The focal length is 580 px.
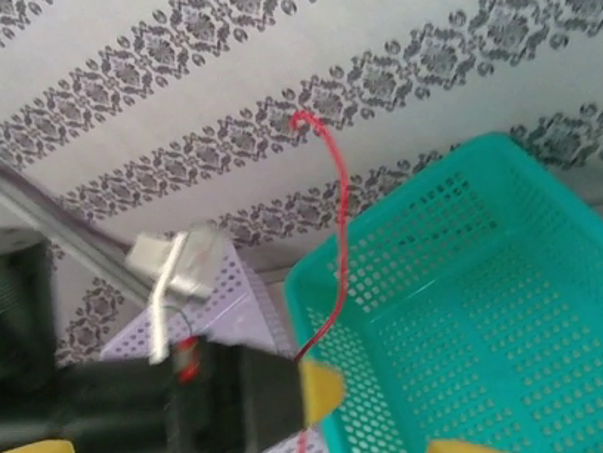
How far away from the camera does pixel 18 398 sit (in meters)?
0.256

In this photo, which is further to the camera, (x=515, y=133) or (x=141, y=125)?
(x=141, y=125)

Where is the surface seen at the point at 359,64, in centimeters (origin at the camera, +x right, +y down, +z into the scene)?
(5.3, -15.0, 55.1)

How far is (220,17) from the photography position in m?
0.546

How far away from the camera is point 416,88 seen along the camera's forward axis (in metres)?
0.557

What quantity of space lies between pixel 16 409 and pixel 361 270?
0.420 meters

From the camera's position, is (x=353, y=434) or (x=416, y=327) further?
(x=416, y=327)

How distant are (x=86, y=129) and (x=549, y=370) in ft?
1.903

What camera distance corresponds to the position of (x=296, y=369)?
302 mm

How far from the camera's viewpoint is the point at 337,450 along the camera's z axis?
448 millimetres

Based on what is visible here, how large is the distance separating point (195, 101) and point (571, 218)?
38.9 centimetres

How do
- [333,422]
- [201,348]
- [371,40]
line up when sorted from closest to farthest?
1. [201,348]
2. [333,422]
3. [371,40]

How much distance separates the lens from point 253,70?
0.587 metres

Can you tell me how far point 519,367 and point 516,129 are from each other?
0.219 metres

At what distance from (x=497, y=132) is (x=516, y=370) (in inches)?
8.71

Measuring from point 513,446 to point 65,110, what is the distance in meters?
0.605

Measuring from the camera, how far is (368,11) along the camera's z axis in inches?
20.02

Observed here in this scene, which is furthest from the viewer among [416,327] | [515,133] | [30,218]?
[30,218]

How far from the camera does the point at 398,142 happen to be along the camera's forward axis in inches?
24.20

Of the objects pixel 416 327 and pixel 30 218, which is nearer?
pixel 416 327

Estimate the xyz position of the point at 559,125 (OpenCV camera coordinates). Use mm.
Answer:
(232, -91, 551)

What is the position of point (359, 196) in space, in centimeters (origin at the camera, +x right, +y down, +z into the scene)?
(6.7, -3.5, 69.5)

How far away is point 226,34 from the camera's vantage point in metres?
0.560
